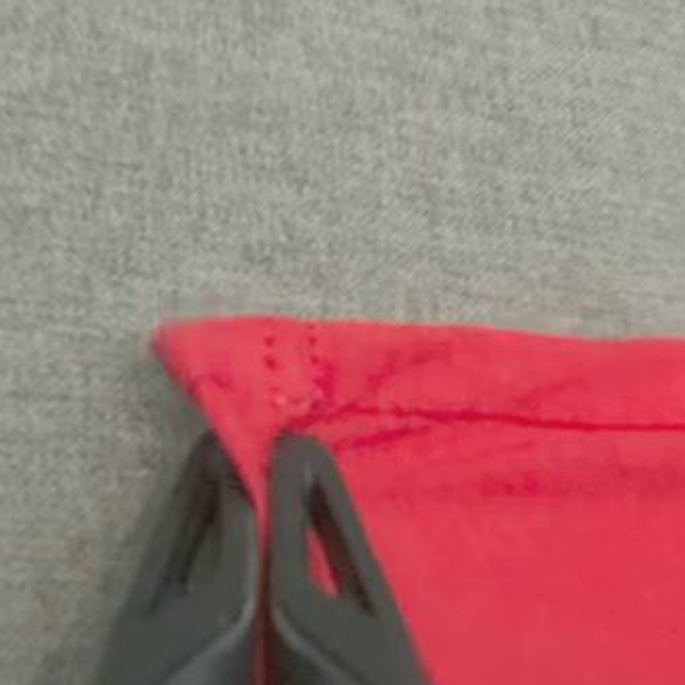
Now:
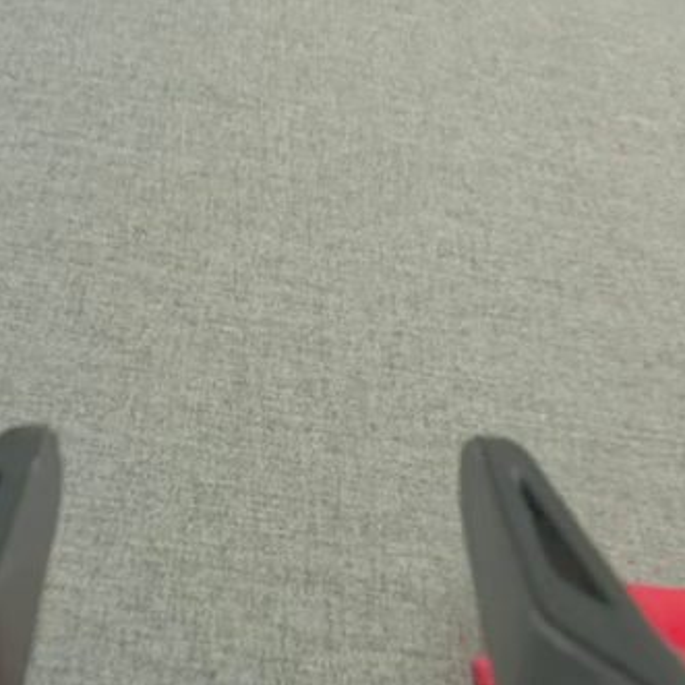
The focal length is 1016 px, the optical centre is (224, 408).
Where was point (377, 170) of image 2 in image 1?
[92, 131]
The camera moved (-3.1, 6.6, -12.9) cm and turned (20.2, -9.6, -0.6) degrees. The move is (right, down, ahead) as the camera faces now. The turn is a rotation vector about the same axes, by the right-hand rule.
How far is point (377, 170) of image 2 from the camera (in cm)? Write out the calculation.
Same point in image 1: (92, 131)
Lens distortion: small
Without the rotation = (92, 131) rotated by (-20.2, 9.6, 0.6) degrees = (267, 497)
Disparity in y = 497 - 170 = 327 px
Pixels from centre = 497 - 408 = 89 px
Depth = (focal length × move down - pixels from centre × move ahead) / disparity = (1016 × 6.6 - 89 × (-12.9)) / 327 = (6705.6 - (-1148.1)) / 327 = 7853.7 / 327 = 24.0 cm
